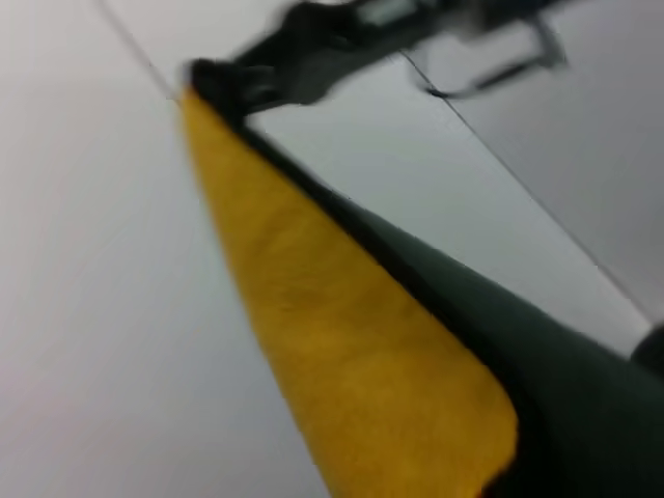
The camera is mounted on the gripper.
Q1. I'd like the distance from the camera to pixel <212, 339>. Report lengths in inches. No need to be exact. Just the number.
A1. 22

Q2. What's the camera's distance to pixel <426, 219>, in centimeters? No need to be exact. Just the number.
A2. 74

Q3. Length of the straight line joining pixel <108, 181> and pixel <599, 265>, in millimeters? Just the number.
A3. 615

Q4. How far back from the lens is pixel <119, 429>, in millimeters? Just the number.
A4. 492

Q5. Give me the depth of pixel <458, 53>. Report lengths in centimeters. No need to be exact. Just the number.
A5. 84

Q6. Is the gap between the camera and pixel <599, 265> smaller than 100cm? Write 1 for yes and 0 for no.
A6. 1

